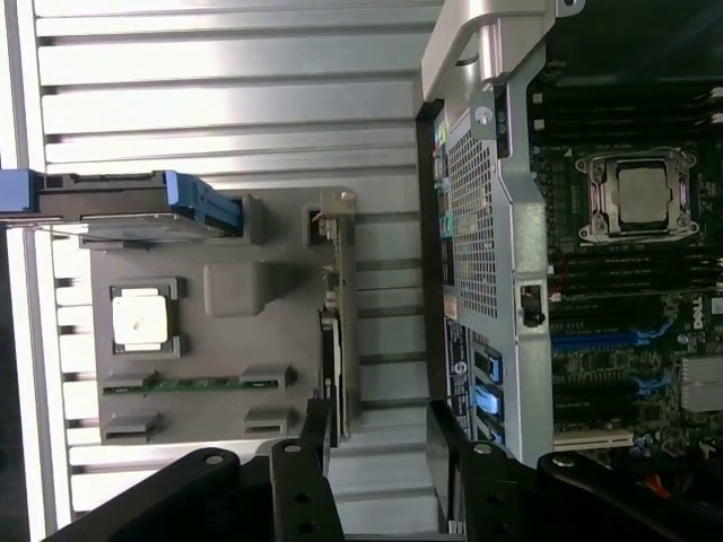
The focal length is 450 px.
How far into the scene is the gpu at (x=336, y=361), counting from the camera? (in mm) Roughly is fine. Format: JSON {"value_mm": 296}
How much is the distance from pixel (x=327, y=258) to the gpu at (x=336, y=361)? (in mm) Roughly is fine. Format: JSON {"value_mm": 104}
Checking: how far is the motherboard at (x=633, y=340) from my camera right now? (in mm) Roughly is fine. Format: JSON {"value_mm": 356}
